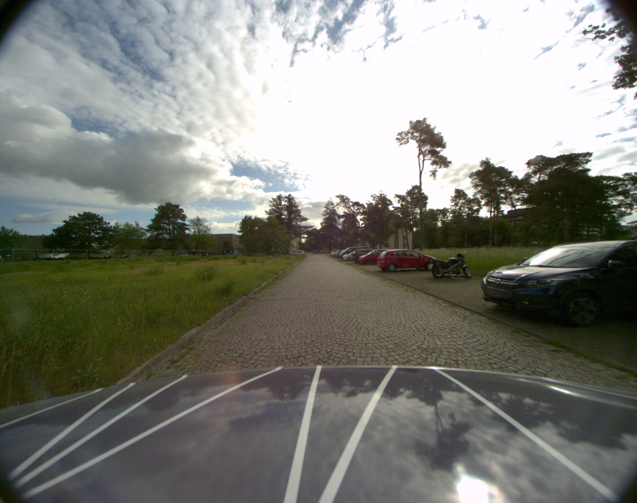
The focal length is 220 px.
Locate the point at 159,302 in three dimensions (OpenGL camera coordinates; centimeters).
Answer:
(-431, -129, -602)

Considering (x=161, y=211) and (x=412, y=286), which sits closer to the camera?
(x=412, y=286)

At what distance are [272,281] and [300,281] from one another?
4.85ft

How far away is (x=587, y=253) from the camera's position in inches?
191

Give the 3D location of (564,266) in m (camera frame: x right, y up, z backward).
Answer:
(6.18, -0.32, -5.64)

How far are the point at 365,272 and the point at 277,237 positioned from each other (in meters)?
41.6

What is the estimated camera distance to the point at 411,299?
288 inches

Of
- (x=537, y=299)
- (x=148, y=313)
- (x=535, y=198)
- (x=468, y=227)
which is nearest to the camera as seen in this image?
(x=537, y=299)

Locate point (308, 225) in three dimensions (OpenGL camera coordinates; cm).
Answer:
(-388, 973, -7757)

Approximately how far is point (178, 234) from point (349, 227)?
185 feet

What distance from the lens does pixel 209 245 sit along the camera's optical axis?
79058mm

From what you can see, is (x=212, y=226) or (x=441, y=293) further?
(x=212, y=226)

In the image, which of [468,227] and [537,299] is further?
[468,227]

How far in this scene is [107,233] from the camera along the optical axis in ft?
258

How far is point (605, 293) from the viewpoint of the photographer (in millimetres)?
4094

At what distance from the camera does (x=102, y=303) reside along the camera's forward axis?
5643mm

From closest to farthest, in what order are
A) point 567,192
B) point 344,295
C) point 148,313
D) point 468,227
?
point 148,313 → point 344,295 → point 567,192 → point 468,227

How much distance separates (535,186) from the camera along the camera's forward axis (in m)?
48.5

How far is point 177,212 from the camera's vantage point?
256 ft

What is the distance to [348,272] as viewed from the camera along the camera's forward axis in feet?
52.4

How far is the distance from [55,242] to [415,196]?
363ft

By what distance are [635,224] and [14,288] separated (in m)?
132

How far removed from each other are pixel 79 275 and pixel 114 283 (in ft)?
22.2
